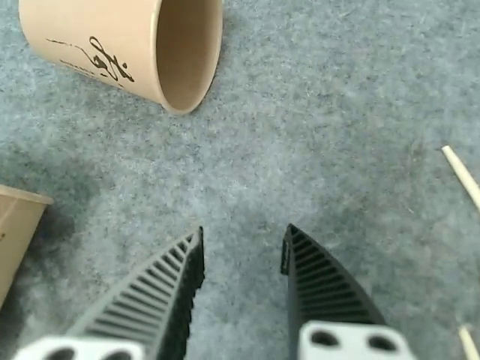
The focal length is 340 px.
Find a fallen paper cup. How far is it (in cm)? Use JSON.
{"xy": [121, 45], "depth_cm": 14.8}
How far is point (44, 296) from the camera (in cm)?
16.7
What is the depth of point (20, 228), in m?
0.145
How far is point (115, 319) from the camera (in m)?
0.084
